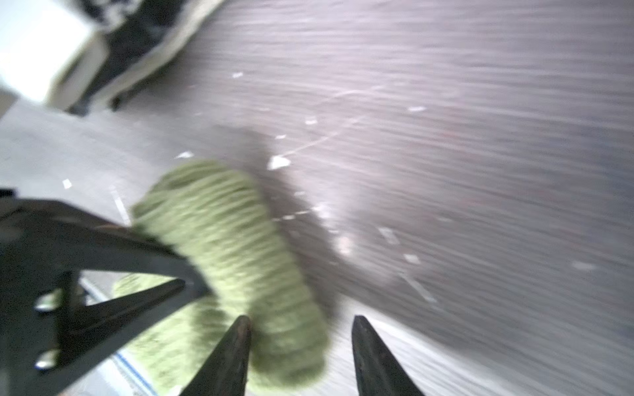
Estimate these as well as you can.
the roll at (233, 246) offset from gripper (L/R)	left by 3.5 cm
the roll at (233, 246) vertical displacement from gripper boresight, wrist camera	up by 2.5 cm
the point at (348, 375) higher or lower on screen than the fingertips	lower
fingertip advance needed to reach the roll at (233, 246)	1.8 cm
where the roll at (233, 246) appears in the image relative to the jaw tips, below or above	above
